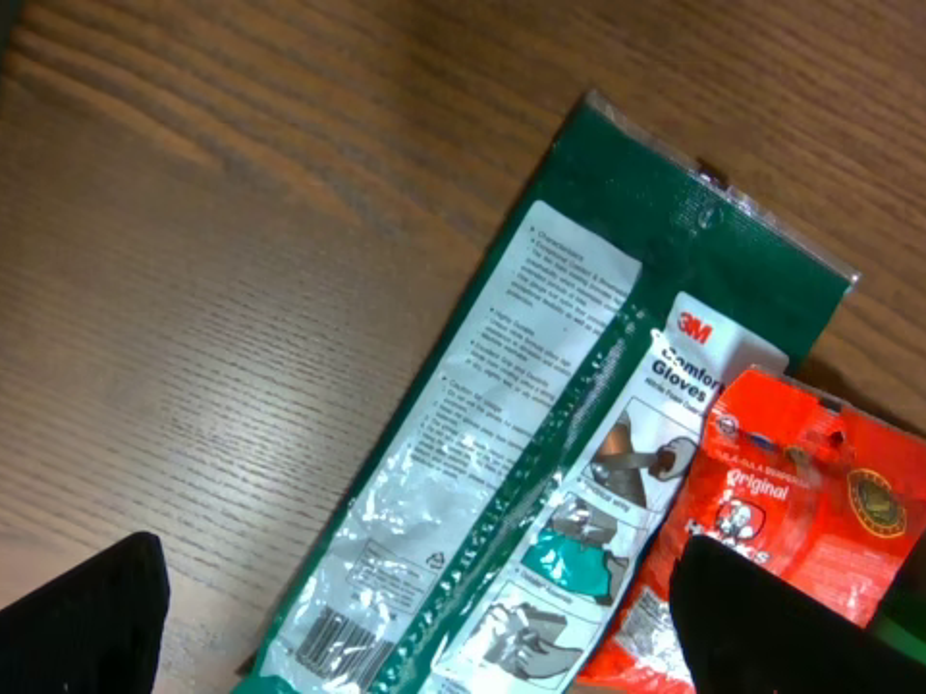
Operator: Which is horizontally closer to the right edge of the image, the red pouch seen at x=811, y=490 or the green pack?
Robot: The red pouch
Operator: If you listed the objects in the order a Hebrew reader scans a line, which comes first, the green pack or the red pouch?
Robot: The red pouch
